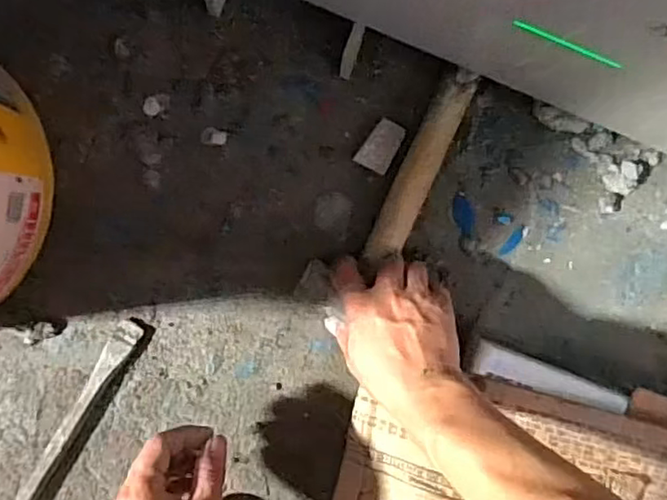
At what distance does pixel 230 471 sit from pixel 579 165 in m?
0.424

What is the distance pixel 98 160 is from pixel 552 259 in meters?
0.421

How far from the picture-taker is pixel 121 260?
55.4 centimetres

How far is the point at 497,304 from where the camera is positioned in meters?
0.571

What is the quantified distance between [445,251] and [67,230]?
342 millimetres

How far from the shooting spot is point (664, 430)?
508 millimetres

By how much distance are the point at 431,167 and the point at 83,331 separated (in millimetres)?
343

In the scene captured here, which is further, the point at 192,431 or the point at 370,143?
the point at 370,143

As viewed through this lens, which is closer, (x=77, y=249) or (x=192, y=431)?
(x=192, y=431)

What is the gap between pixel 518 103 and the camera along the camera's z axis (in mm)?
559

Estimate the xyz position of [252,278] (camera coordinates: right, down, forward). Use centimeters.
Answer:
(-7.4, 2.6, 56.4)

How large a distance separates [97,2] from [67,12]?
2.9 cm

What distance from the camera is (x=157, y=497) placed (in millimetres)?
432

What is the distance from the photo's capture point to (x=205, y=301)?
0.563m

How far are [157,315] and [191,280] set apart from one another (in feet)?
0.143

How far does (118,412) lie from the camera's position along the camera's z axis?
56.2cm

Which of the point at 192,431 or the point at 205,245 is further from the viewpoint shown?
the point at 205,245

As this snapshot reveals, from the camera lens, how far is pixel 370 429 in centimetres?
53.6

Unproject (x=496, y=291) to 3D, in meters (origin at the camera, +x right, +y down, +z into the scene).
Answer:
(0.150, 0.038, 0.571)

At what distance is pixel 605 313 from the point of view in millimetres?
579

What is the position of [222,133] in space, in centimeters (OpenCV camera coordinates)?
(-10.0, -10.5, 55.8)
